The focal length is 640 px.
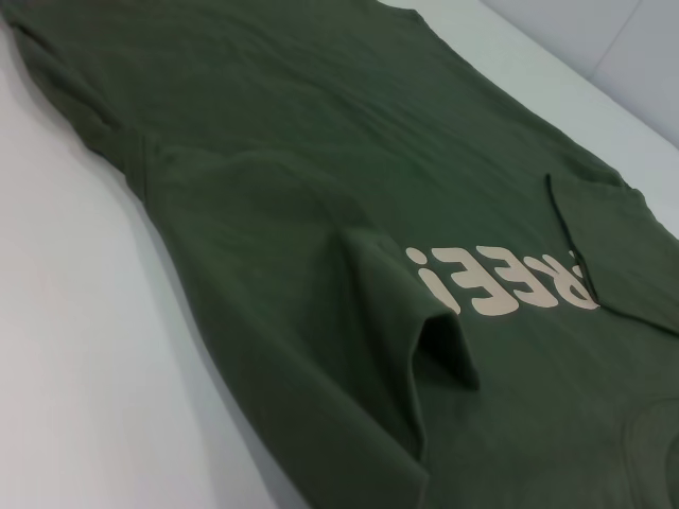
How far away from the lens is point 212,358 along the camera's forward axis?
0.246 meters

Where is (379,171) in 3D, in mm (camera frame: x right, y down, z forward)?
(31, -58, 425)

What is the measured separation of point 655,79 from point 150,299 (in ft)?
3.040

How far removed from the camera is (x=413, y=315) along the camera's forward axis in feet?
0.816

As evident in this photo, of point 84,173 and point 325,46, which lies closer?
point 84,173

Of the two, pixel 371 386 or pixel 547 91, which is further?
pixel 547 91

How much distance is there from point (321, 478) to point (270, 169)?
20.0 centimetres

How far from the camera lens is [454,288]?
1.139ft

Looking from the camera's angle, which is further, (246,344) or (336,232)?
(336,232)

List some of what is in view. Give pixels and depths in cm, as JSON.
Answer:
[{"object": "shirt", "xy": [265, 127], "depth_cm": 40.7}]

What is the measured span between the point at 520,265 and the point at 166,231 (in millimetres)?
223

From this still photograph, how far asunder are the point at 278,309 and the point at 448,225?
171 mm

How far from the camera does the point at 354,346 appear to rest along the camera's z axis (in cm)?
27.1

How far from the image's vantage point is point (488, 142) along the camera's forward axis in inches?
22.19

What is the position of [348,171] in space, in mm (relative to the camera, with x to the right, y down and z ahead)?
(11, -55, 405)

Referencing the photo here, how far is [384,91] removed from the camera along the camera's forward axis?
55.5 cm

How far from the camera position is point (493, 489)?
9.67 inches

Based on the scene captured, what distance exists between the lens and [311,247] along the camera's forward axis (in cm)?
31.7
